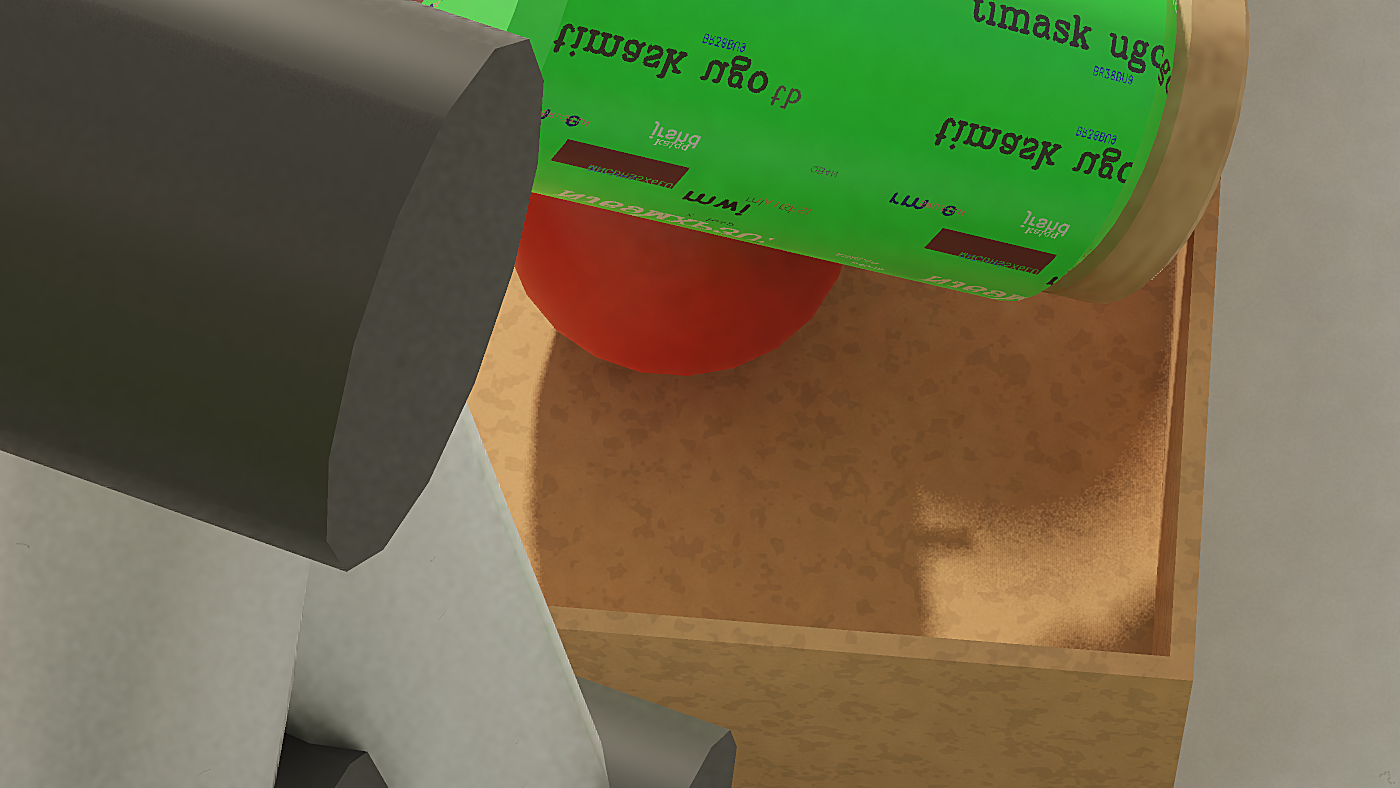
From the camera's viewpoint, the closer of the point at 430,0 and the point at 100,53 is the point at 100,53.
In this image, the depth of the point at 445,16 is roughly 477 mm.
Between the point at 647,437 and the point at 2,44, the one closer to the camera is the point at 2,44.
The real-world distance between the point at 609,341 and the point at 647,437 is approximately 37 mm.
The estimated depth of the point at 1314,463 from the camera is 974 mm.
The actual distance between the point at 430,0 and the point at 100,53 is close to 413 mm.
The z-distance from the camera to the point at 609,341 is 943 mm.
